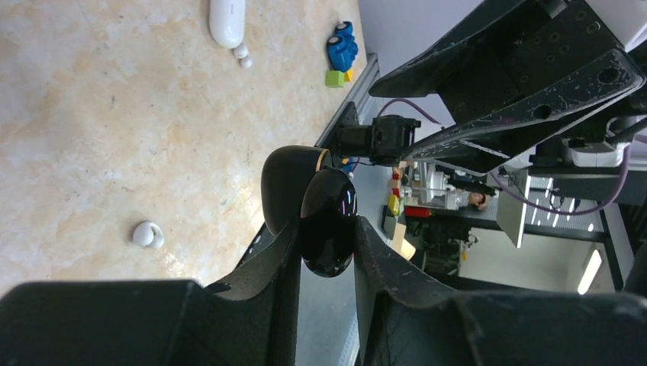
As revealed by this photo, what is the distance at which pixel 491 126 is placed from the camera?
0.188 metres

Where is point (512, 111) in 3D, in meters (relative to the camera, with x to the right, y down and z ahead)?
(0.105, -0.041, 0.187)

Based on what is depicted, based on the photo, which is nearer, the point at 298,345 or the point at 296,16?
the point at 296,16

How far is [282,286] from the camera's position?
8.1 centimetres

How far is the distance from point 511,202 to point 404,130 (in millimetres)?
780

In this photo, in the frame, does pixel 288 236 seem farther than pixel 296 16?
No

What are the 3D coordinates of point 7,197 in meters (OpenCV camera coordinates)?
(-0.197, 0.009, 0.200)

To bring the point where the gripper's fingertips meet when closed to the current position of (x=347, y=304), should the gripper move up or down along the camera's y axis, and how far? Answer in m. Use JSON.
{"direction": "down", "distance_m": 0.261}

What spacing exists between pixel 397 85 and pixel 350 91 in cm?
50.0

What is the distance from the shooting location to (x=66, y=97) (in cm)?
22.5

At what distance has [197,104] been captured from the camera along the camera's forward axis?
1.078ft

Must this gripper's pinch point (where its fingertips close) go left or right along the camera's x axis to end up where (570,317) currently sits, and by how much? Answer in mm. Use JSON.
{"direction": "right", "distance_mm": 24}

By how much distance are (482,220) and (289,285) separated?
594.4cm

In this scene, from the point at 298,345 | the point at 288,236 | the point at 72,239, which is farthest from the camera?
the point at 298,345

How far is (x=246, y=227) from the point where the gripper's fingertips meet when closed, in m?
0.289

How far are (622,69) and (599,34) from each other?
3.0cm

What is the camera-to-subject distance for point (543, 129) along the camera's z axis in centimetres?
20.1

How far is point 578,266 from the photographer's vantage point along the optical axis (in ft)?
16.530

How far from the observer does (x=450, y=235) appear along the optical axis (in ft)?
19.334

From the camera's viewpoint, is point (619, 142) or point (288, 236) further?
point (619, 142)

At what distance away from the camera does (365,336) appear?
0.102 meters

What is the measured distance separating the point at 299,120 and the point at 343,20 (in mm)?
262

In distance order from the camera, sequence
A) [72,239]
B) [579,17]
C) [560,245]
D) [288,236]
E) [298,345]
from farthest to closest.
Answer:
[560,245], [298,345], [72,239], [579,17], [288,236]

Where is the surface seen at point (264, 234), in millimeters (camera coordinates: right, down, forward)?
(-89, 71, 453)

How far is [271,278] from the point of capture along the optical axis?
3.21 inches

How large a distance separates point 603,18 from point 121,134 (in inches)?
13.23

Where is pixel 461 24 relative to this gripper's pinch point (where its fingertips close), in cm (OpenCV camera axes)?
(8.5, -12.1, 6.0)
